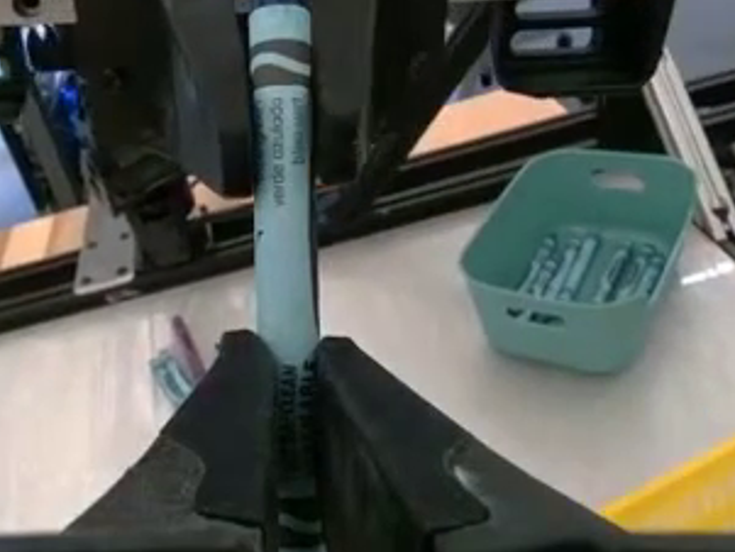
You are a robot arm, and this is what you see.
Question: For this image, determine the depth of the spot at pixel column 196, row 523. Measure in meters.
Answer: Around 0.060 meters.

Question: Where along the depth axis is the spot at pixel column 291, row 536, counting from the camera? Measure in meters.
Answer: The spot at pixel column 291, row 536 sits about 0.096 meters away.

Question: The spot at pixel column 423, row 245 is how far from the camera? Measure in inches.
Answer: Maybe 24.7 inches.

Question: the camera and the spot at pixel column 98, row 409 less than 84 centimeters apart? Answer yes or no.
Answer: yes

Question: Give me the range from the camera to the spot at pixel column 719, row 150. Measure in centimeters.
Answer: The spot at pixel column 719, row 150 sits about 65.7 centimeters away.

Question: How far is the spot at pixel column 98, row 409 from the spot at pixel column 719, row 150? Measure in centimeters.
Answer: I'd say 50.4 centimeters.

